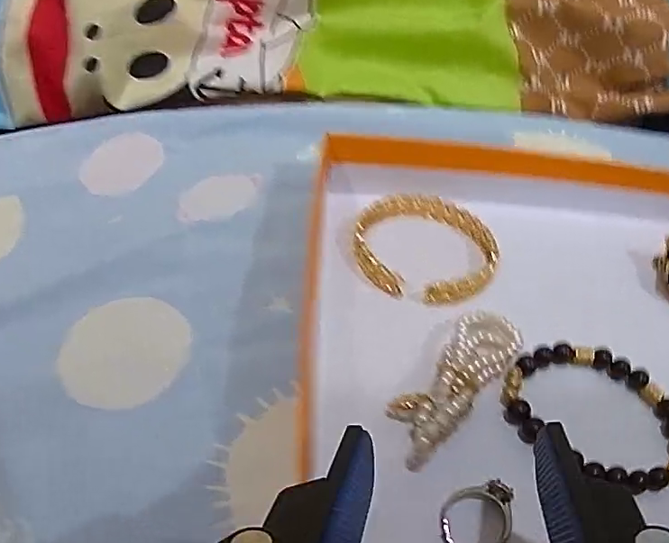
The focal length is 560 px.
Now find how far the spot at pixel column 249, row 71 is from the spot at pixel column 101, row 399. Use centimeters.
The distance separating the spot at pixel column 101, row 399 and the spot at pixel column 249, row 71 is roughly 22.5 cm.
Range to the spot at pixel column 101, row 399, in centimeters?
From the viewpoint of this photo, the spot at pixel column 101, row 399 is 16.8 cm away.
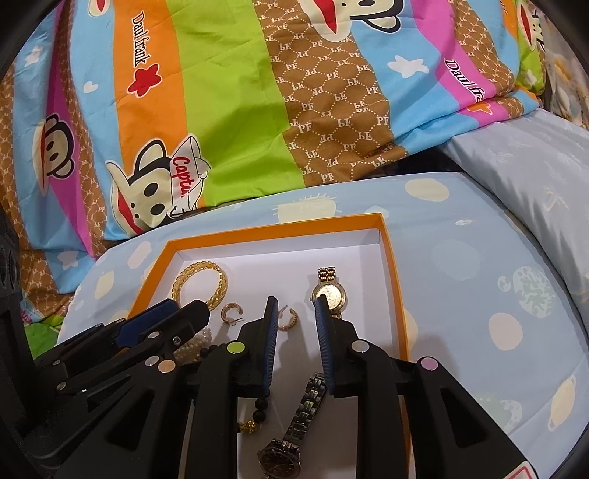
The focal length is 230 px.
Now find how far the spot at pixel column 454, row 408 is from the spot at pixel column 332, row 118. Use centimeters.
The distance separating the spot at pixel column 332, row 118 and the spot at pixel column 454, row 408 is roughly 29.4 cm.
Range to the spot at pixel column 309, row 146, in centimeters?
From the viewpoint of this photo, the spot at pixel column 309, row 146 is 28.0 cm away.
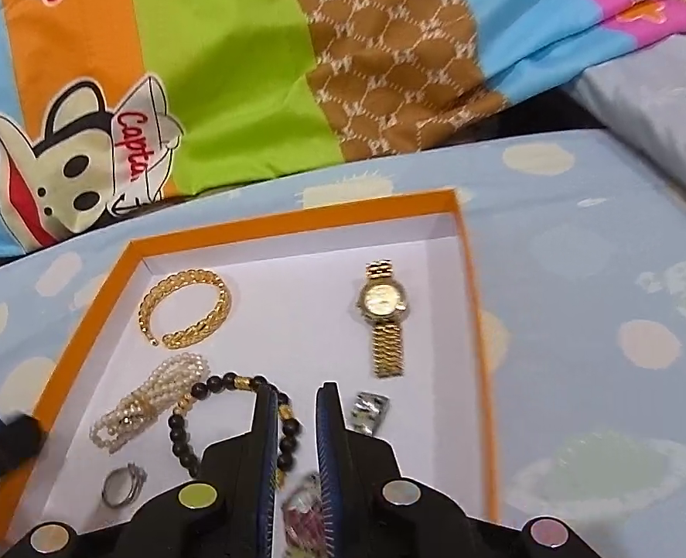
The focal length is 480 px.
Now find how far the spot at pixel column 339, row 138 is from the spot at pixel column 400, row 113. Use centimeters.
The distance separating the spot at pixel column 400, row 113 and the spot at pixel column 339, row 138 is roughly 5.8 cm.
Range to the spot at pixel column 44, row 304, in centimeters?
From the viewpoint of this photo, the spot at pixel column 44, row 304 is 31.7 cm away.
